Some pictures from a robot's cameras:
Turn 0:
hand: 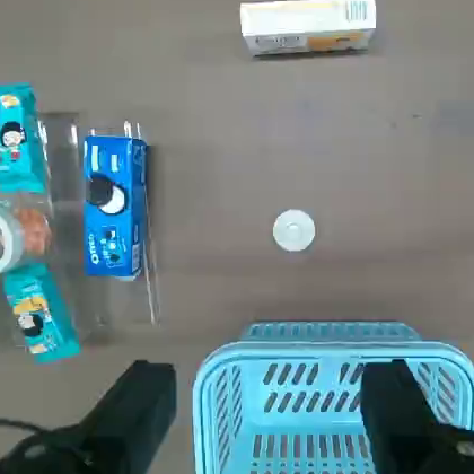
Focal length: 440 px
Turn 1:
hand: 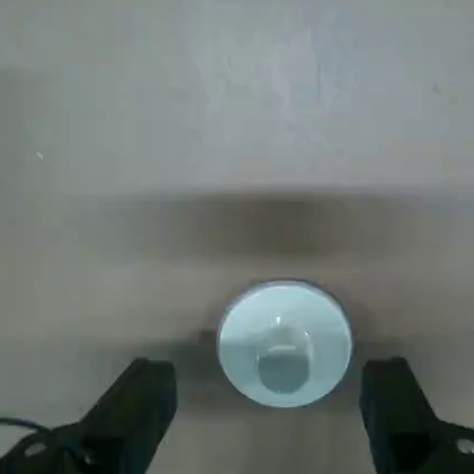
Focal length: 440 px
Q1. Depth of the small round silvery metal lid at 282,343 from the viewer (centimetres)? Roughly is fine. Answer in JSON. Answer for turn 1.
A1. {"result_cm": 19}

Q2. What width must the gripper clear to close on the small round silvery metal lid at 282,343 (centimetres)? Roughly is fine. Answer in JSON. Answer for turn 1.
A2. {"result_cm": 6}

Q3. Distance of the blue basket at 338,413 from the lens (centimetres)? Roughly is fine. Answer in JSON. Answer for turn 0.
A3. {"result_cm": 67}

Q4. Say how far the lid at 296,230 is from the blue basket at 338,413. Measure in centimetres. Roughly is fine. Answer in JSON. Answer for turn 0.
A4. {"result_cm": 29}

